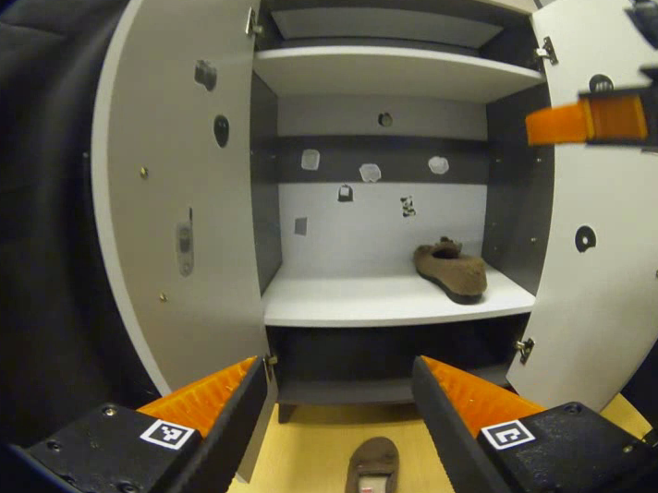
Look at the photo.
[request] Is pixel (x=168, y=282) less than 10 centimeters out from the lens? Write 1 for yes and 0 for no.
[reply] 0
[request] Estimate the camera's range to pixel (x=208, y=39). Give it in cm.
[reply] Its depth is about 19.9 centimeters.
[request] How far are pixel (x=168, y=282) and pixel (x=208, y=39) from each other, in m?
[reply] Best guess: 0.254 meters.
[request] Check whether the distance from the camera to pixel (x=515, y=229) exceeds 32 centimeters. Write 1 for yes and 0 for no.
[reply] 1
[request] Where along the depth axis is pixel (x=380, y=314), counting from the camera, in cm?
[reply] Depth: 43.1 centimeters.
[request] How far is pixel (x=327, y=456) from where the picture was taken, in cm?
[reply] I'd estimate 42.6 centimeters.
